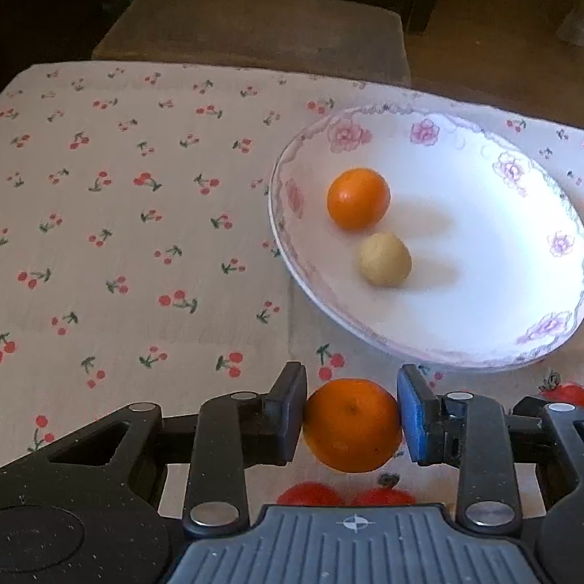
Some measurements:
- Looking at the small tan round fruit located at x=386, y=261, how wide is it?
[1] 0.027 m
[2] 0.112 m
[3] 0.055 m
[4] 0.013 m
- [1] 0.027 m
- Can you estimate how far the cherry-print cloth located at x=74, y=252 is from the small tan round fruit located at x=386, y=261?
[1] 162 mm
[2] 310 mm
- [1] 162 mm
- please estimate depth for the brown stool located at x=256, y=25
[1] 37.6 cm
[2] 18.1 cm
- [1] 37.6 cm
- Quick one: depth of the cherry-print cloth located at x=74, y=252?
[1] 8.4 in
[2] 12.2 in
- [1] 8.4 in
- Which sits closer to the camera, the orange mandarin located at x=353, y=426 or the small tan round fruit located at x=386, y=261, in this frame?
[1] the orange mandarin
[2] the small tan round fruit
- [1] the orange mandarin
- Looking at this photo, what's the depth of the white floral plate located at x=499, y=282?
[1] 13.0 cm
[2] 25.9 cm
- [2] 25.9 cm
